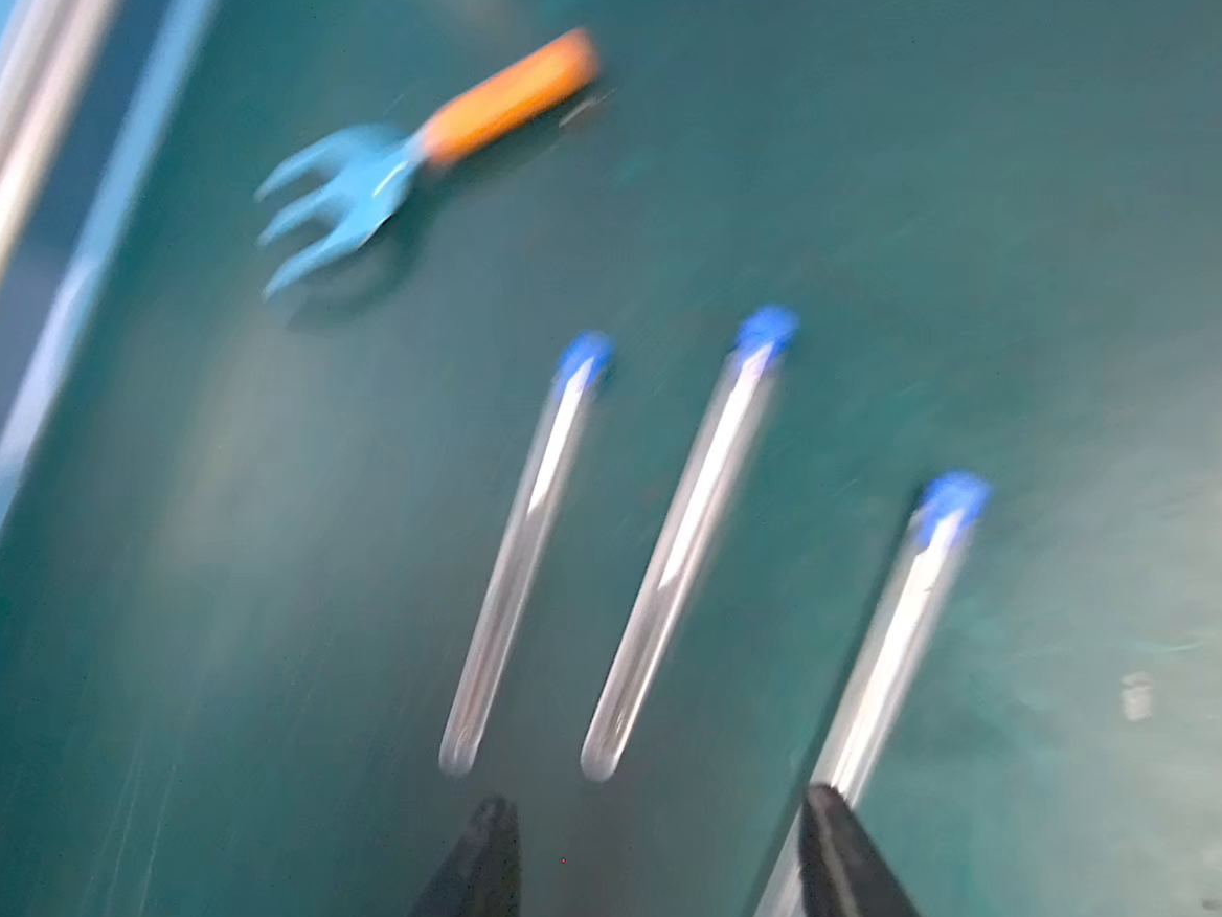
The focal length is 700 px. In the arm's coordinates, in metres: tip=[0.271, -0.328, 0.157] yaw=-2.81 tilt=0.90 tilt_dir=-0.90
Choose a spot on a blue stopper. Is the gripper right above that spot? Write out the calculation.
Blue stopper: pixel (587, 356)
Spot straight below the gripper: (833, 744)
Offset right in the picture: about -0.090 m
Offset up in the picture: about 0.139 m
Picture right, in the arm's axes = (cos(yaw), sin(yaw)) = (cos(-2.81), sin(-2.81)) = (-0.946, -0.326)
Picture up, in the arm's axes = (-sin(yaw), cos(yaw)) = (0.326, -0.946)
Move = offset right * picture right + offset up * picture up = -0.090 * (-0.946, -0.326) + 0.139 * (0.326, -0.946) = (0.130, -0.102) m
Goal = tip + move = (0.271, -0.328) + (0.130, -0.102) = (0.401, -0.430) m
Distance to move = sqrt(0.130^2 + (-0.102)^2) = 0.165 m
Lined up (within 0.02 m)? 0.165 >= 0.02, so no
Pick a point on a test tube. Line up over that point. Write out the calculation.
Test tube: pixel (726, 434)
Spot straight below the gripper: (833, 744)
Offset right in the picture: about -0.031 m
Offset up in the picture: about 0.098 m
Picture right, in the arm's axes = (cos(yaw), sin(yaw)) = (cos(-2.81), sin(-2.81)) = (-0.946, -0.326)
Picture up, in the arm's axes = (-sin(yaw), cos(yaw)) = (0.326, -0.946)
Move = offset right * picture right + offset up * picture up = -0.031 * (-0.946, -0.326) + 0.098 * (0.326, -0.946) = (0.061, -0.083) m
Goal = tip + move = (0.271, -0.328) + (0.061, -0.083) = (0.332, -0.411) m
Distance to move = sqrt(0.061^2 + (-0.083)^2) = 0.103 m
Lined up before moving (within 0.02 m)? 0.103 >= 0.02, so no
